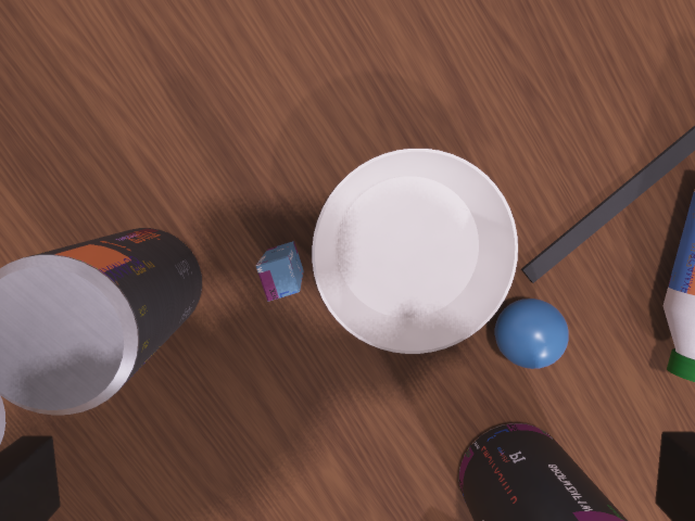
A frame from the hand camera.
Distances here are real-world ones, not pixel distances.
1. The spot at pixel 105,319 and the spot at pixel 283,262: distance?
approximately 88 millimetres
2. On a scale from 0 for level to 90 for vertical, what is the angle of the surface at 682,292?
approximately 81°
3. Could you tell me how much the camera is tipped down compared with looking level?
approximately 81°
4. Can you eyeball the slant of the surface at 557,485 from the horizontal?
approximately 90°
